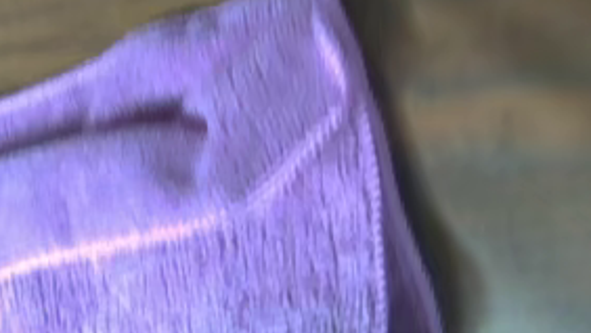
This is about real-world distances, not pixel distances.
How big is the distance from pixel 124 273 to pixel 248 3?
0.10 m

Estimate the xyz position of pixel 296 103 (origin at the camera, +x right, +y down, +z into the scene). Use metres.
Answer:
(0.000, -0.017, 0.183)

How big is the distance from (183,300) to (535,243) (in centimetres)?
10.2

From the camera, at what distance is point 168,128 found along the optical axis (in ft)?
0.66

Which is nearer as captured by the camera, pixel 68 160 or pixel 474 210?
pixel 474 210

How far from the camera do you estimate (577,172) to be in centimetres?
16.1

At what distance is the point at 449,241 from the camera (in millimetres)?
175

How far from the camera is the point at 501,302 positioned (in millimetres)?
169

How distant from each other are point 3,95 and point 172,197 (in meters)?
0.11

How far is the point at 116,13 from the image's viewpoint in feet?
0.75

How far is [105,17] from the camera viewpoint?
0.23 meters

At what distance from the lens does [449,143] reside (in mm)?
174

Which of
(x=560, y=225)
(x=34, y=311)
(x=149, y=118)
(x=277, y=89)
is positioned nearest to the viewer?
(x=560, y=225)

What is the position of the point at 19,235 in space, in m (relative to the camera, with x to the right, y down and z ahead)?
(-0.092, 0.023, 0.221)

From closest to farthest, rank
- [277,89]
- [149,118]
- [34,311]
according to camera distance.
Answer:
1. [277,89]
2. [149,118]
3. [34,311]

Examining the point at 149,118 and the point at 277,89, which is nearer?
the point at 277,89

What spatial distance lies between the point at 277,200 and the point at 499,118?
0.06 meters

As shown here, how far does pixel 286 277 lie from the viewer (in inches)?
7.29

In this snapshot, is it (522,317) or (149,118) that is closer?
(522,317)

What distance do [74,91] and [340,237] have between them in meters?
0.11

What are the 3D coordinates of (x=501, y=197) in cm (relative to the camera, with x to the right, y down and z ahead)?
(4.9, 0.7, 16.8)

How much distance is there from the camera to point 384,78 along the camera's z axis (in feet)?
0.60

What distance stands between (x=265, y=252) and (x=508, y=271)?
0.06 metres
